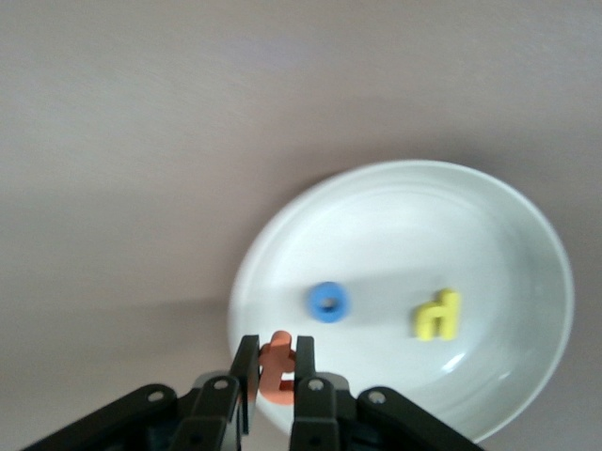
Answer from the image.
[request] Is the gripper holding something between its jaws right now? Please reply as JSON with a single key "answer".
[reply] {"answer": "yes"}
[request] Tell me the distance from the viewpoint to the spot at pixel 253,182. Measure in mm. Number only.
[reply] 215
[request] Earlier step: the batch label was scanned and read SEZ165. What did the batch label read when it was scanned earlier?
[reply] The batch label read SEZ165.
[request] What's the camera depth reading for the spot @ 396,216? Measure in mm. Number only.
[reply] 212
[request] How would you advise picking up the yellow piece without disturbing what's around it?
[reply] Pinch it gently from above
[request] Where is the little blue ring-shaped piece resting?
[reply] The blue ring-shaped piece is resting in the white dish.
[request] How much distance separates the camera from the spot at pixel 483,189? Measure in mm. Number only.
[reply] 196
